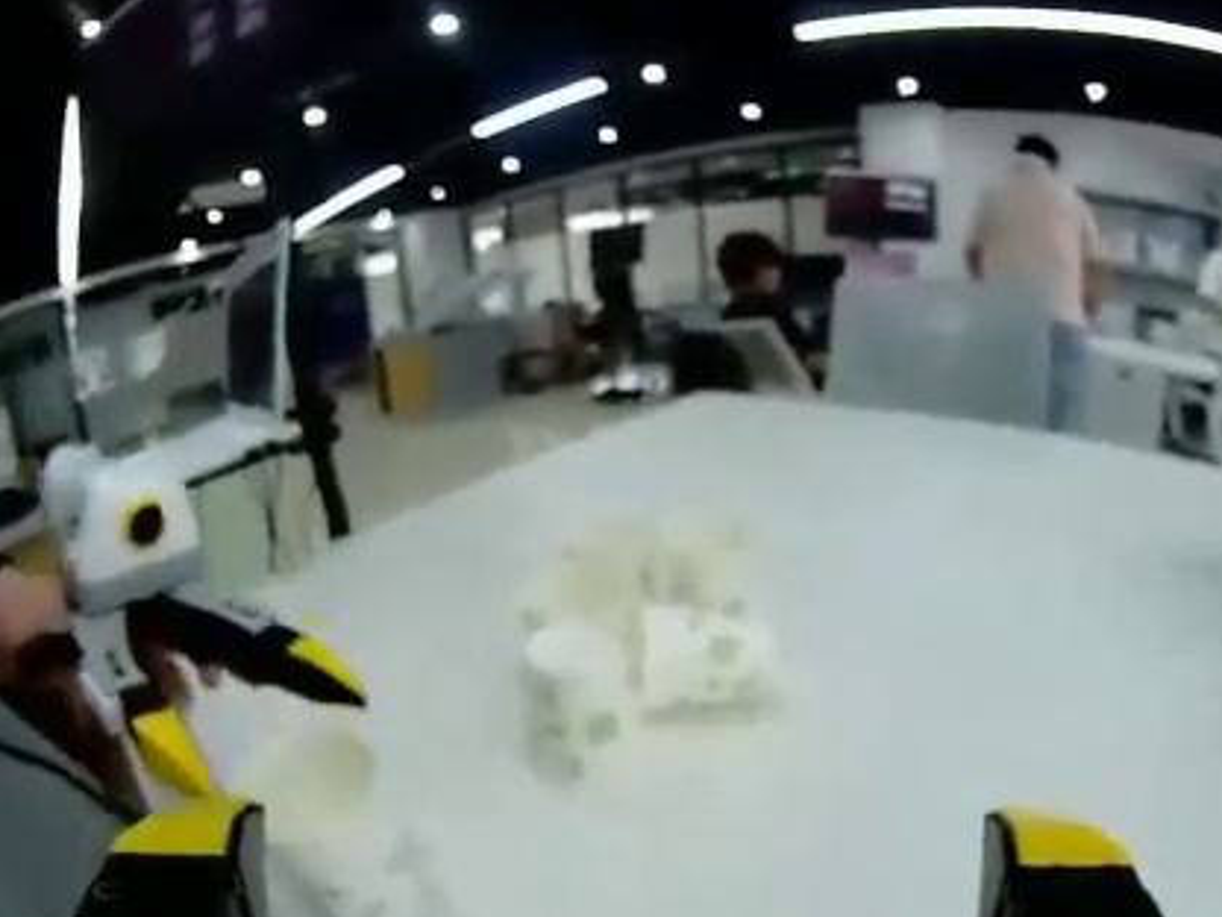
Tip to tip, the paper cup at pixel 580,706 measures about 8.3 cm.
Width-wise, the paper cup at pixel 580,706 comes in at 5.5 cm.
